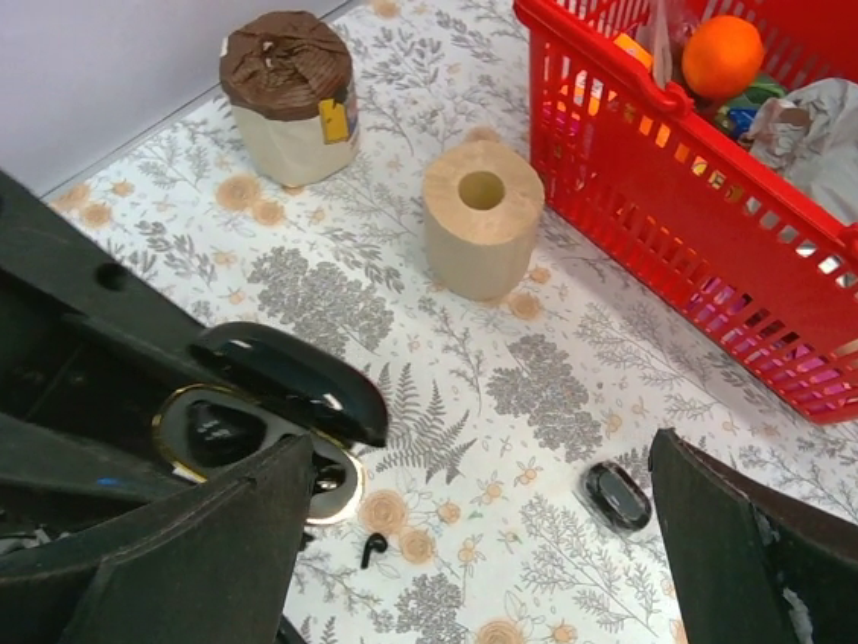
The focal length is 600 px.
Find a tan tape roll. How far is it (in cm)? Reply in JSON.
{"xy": [481, 189], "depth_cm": 52.6}
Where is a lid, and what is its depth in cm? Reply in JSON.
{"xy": [285, 61], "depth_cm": 52.5}
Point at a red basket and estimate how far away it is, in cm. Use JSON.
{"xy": [854, 335], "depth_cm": 43.3}
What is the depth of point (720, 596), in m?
0.105
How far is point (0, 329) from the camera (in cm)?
16.7
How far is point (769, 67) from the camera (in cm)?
62.9
